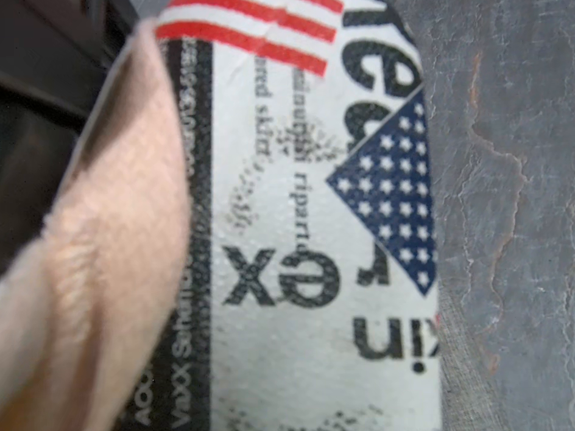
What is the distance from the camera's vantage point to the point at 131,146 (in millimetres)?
67

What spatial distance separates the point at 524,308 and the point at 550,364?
0.034 meters

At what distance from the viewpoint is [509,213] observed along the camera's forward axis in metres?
0.285

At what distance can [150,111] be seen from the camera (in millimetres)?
73

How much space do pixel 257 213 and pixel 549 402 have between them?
0.786ft

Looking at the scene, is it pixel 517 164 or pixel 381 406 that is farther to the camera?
pixel 517 164

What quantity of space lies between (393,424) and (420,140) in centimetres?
5.2

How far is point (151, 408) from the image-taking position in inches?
2.46

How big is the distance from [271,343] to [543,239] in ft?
0.869

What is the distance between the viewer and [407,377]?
0.072 metres

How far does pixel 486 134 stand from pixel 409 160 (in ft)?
0.892

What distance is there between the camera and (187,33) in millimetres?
83

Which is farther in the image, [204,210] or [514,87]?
[514,87]

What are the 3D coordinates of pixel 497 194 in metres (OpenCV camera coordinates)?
(0.149, -0.012, 0.295)

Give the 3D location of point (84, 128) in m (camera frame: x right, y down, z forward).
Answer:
(-0.034, -0.013, 0.070)

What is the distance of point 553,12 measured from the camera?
1.159 ft

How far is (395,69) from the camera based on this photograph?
0.088m

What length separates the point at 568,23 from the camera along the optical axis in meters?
0.343

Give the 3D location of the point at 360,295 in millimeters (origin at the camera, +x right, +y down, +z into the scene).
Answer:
(13, 14, 74)

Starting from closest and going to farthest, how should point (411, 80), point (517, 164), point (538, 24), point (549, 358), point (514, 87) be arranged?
point (411, 80)
point (549, 358)
point (517, 164)
point (514, 87)
point (538, 24)

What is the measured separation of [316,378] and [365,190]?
3.4 centimetres

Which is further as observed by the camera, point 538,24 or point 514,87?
point 538,24

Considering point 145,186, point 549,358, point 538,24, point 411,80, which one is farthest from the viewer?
point 538,24
